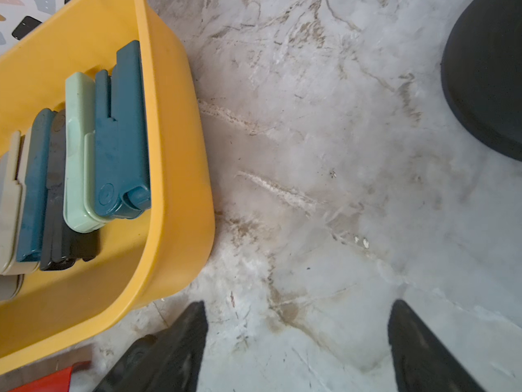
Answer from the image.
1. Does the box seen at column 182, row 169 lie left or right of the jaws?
Should be left.
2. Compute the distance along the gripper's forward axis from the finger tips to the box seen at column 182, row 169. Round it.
3in.
